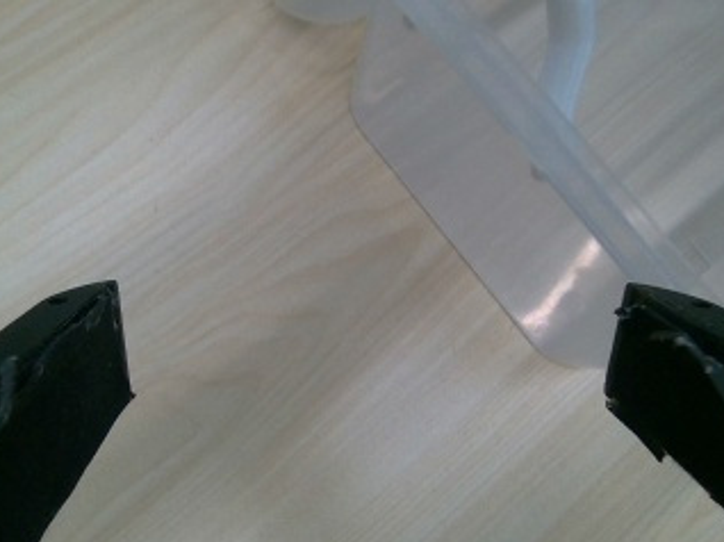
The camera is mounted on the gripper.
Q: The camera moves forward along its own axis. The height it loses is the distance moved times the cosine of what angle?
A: 14 deg
